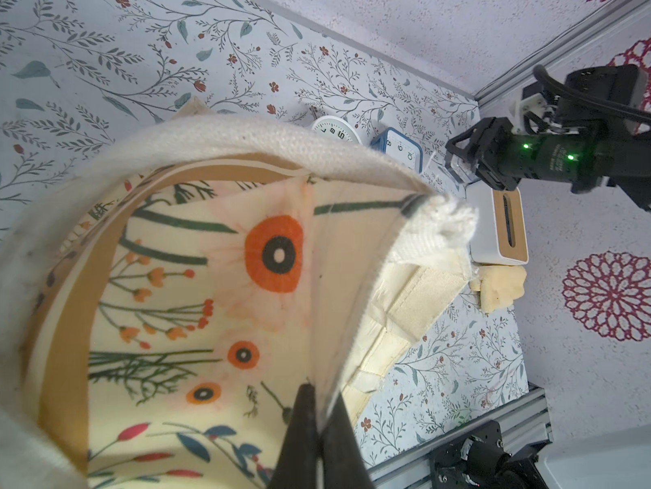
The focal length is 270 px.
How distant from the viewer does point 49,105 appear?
0.950 ft

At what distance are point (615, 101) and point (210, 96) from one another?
47.7cm

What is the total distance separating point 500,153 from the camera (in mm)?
398

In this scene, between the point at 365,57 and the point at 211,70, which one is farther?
the point at 365,57

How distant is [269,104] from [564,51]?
71.0 cm

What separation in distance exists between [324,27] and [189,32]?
0.246 m

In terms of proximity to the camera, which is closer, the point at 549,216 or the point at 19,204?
the point at 19,204

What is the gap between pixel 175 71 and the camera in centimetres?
35.8

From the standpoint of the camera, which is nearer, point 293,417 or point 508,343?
point 293,417

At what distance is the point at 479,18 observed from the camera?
569 millimetres

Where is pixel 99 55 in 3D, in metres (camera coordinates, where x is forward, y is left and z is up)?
(0.318, 0.268, 0.210)

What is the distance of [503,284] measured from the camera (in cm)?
61.8

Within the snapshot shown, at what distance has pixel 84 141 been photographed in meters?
0.300

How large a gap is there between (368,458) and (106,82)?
1.911ft

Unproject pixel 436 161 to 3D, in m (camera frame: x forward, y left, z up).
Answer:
(0.593, -0.240, 0.168)

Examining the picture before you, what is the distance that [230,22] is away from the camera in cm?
40.7

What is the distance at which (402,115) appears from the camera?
1.846 feet

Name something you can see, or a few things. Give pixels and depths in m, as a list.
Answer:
- yellow sponge (499, 283): 0.609 m
- white box (499, 229): 0.600 m
